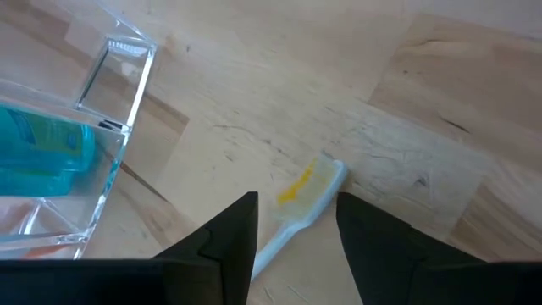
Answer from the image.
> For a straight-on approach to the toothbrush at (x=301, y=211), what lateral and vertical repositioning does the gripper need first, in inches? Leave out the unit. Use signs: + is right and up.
(0.1, -0.3)
